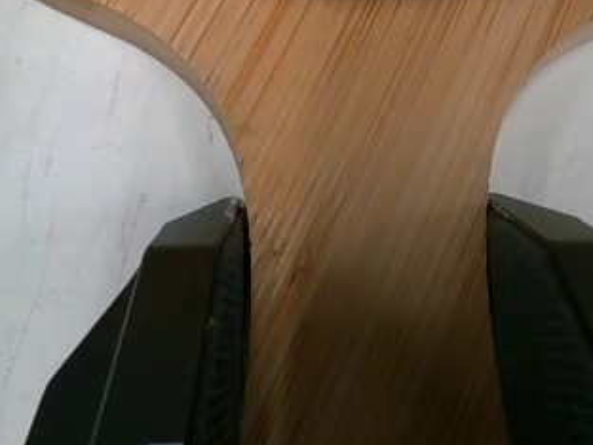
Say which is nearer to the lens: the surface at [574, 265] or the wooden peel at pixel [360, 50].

The surface at [574, 265] is closest.

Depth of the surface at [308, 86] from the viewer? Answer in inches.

3.9in, roughly.

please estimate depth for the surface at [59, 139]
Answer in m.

About 0.112m.

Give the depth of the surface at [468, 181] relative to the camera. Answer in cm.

About 9.7cm from the camera.

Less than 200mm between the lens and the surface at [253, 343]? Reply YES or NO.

YES

